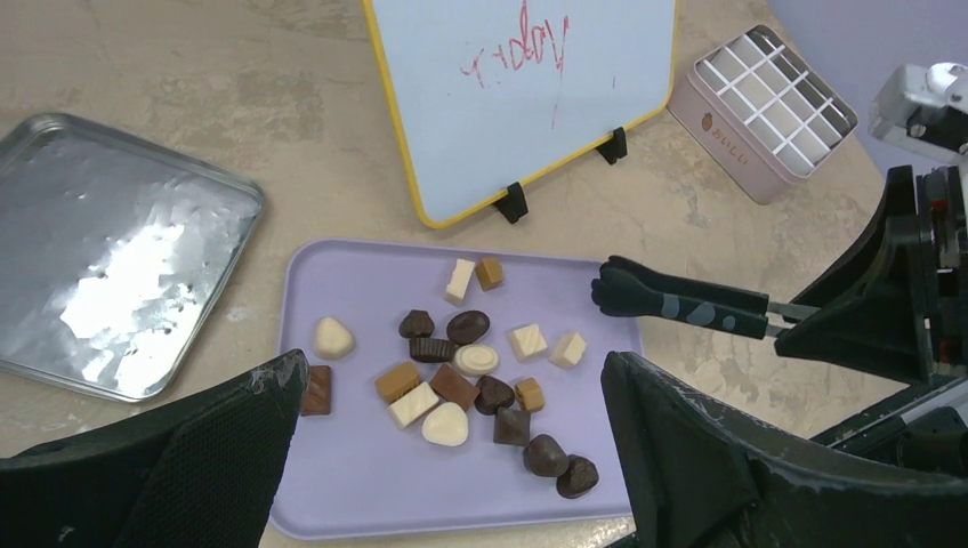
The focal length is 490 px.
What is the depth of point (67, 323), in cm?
33.2
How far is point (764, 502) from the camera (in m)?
0.07
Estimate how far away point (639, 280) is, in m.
0.36
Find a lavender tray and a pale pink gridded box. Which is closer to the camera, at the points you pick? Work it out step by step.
Lavender tray: pixel (374, 484), depth ~ 34.8 cm
Pale pink gridded box: pixel (755, 105), depth ~ 56.6 cm
Compare the depths: 34.8 < 56.6
Closer to the camera: lavender tray
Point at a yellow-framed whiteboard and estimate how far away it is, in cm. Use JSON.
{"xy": [518, 77], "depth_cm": 40.6}
